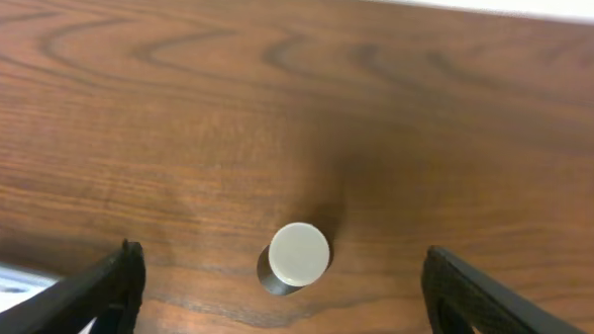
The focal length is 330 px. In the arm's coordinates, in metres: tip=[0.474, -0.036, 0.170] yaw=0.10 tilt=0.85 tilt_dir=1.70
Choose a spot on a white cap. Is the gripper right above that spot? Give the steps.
White cap: at (298, 251)
Where the gripper would land: (286, 280)
Gap right in the picture ≈ 0.005 m
Gap up in the picture ≈ 0.014 m
Picture right, in the arm's axes = (cos(yaw), sin(yaw)) = (cos(0.10), sin(0.10)) = (0.995, 0.100)
Picture up, in the arm's axes = (-sin(yaw), cos(yaw)) = (-0.100, 0.995)
Move = gap right · picture right + gap up · picture up = 0.005 · (0.995, 0.100) + 0.014 · (-0.100, 0.995) = (0.004, 0.014) m
New position = tip + move = (0.474, -0.036) + (0.004, 0.014) = (0.478, -0.022) m
Distance to move = √(0.004² + 0.014²) = 0.015 m
Lined up (within 0.02 m)? 0.015 < 0.02, so yes
